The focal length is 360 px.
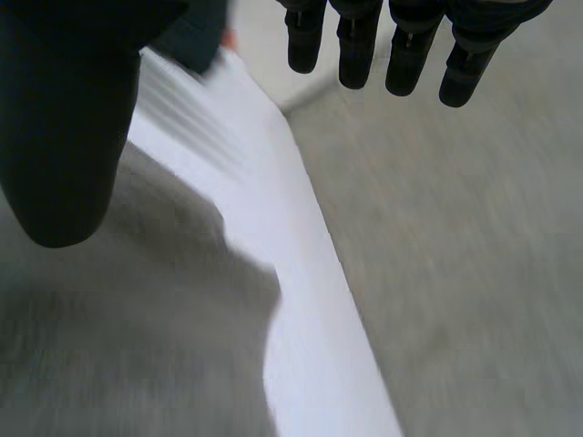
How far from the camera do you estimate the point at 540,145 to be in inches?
22.24

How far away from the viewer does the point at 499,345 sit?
1.644ft

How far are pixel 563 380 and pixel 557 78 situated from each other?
0.466 metres

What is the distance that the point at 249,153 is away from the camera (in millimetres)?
517

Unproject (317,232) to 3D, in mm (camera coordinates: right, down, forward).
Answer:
(51, 30, 632)

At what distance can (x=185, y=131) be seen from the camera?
1.242 feet

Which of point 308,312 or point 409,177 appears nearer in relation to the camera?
point 308,312

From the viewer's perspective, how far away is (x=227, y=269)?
1.039ft

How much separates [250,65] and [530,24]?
0.527 metres

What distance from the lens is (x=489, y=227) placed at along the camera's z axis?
1.841 ft

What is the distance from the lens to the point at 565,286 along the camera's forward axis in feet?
1.597

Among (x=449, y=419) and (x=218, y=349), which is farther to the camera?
(x=449, y=419)

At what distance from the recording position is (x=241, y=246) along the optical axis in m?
0.364

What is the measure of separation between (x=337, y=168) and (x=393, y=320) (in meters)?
0.320

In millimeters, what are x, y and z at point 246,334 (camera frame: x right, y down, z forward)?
(-34, 98, 294)

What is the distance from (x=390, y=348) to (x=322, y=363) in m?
0.225

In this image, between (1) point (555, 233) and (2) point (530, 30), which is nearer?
(1) point (555, 233)
